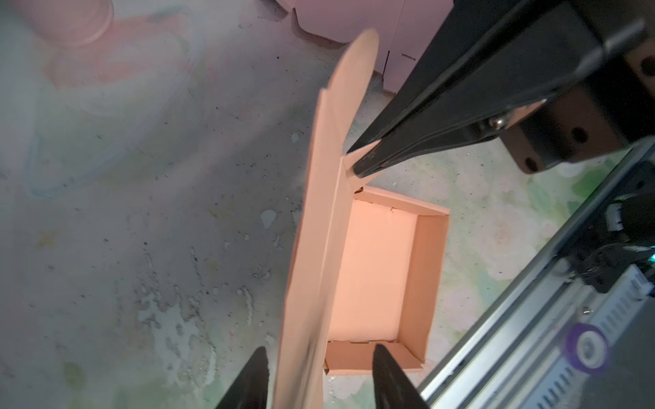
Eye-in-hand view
Taken left-right from the claw, the peach paper box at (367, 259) is located 5.6 cm to the right.
Measured along the approach axis, the fingertips are short of the peach paper box by 14.7 cm.
